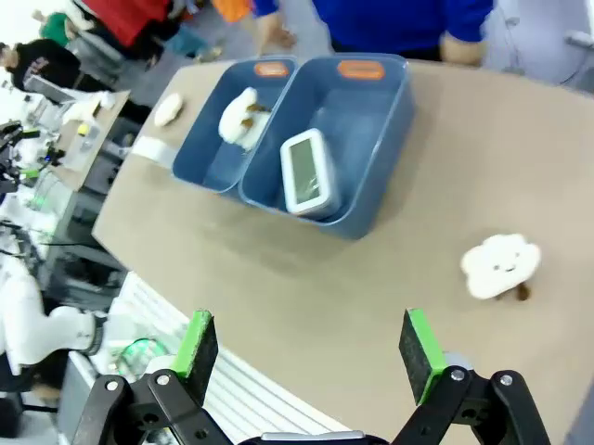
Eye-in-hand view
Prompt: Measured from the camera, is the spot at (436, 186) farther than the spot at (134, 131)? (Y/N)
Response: N

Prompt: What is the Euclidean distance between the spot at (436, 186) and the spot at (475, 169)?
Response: About 0.065 m

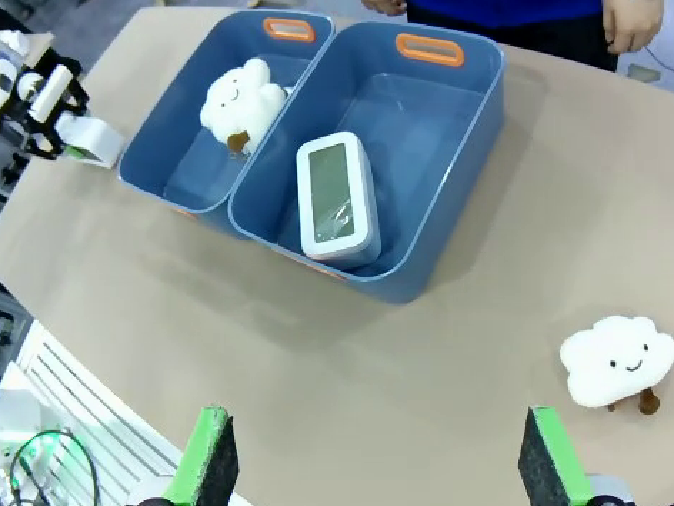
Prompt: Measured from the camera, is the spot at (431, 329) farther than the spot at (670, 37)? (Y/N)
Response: N

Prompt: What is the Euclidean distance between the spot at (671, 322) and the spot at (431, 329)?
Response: About 0.230 m

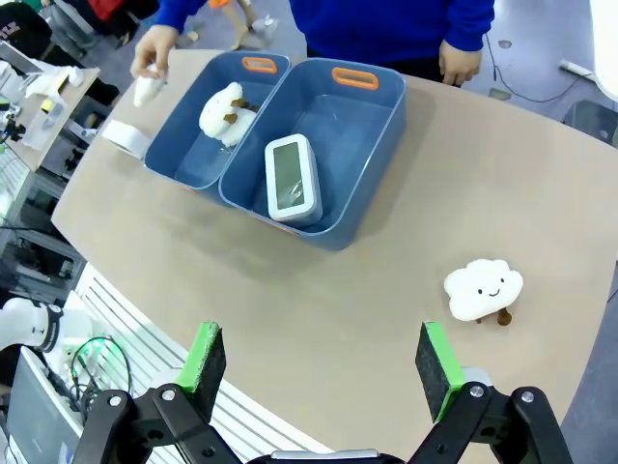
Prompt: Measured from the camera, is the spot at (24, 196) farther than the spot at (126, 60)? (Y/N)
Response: N

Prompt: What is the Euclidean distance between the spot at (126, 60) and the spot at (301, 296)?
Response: About 3.488 m

